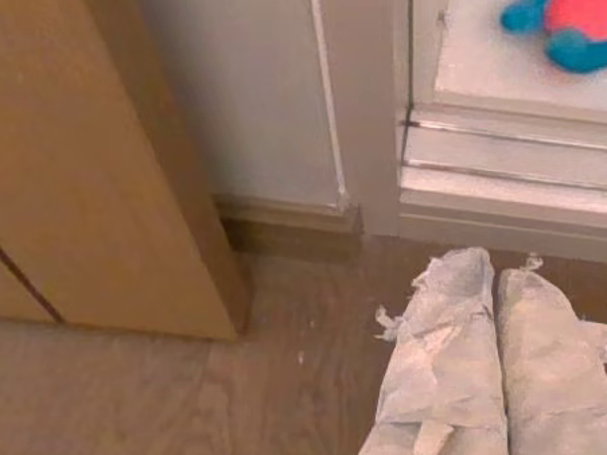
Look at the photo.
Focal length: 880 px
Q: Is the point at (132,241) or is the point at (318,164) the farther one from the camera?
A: point at (318,164)
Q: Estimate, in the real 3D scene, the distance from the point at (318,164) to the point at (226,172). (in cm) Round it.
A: 8
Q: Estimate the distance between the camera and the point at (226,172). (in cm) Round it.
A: 74
